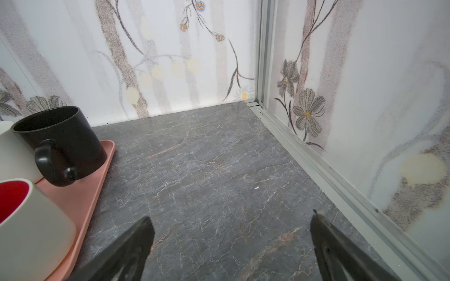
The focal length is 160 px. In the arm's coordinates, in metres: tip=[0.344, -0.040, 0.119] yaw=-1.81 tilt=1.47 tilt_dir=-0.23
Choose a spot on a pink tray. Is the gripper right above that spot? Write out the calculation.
Pink tray: at (75, 198)
Going straight down, the gripper lands: below the picture
Offset right in the picture ≈ -0.246 m
Offset up in the picture ≈ 0.105 m
Picture right, in the arm's axes = (cos(yaw), sin(yaw)) = (cos(-1.81), sin(-1.81)) = (-0.237, -0.972)
Picture up, in the arm's axes = (-sin(yaw), cos(yaw)) = (0.972, -0.237)
Move = offset right * picture right + offset up * picture up = -0.246 * (-0.237, -0.972) + 0.105 * (0.972, -0.237) = (0.160, 0.214) m
Goal = tip + move = (0.344, -0.040) + (0.160, 0.214) = (0.504, 0.174) m
Distance to move = sqrt(0.160^2 + 0.214^2) = 0.267 m
Lined up (within 0.02 m)? 0.267 >= 0.02, so no
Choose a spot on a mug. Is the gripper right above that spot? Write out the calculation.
Mug: at (57, 132)
Going straight down, the gripper lands: below the picture
Offset right in the picture ≈ -0.260 m
Offset up in the picture ≈ 0.151 m
Picture right, in the arm's axes = (cos(yaw), sin(yaw)) = (cos(-1.81), sin(-1.81)) = (-0.237, -0.972)
Picture up, in the arm's axes = (-sin(yaw), cos(yaw)) = (0.972, -0.237)
Move = offset right * picture right + offset up * picture up = -0.260 * (-0.237, -0.972) + 0.151 * (0.972, -0.237) = (0.208, 0.217) m
Goal = tip + move = (0.344, -0.040) + (0.208, 0.217) = (0.552, 0.177) m
Distance to move = sqrt(0.208^2 + 0.217^2) = 0.301 m
Lined up (within 0.02 m)? 0.301 >= 0.02, so no
